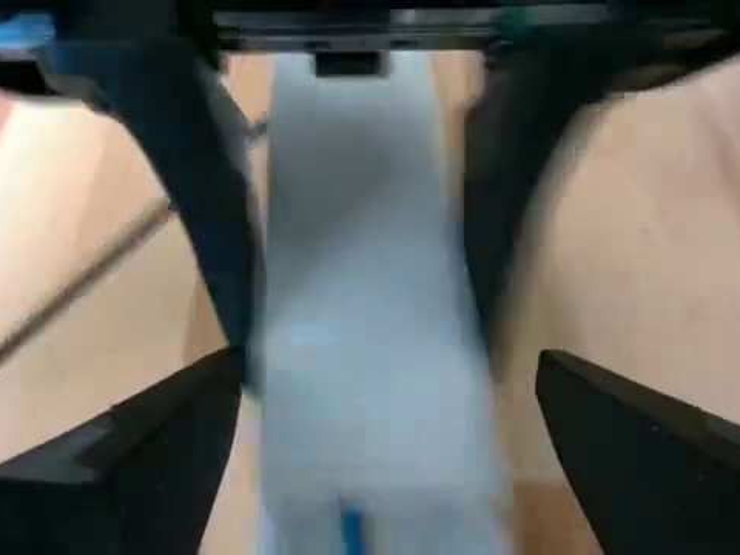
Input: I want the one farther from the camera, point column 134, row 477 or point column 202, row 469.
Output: point column 202, row 469
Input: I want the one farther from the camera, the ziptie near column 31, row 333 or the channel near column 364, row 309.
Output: ziptie
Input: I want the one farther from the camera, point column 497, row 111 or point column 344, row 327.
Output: point column 344, row 327
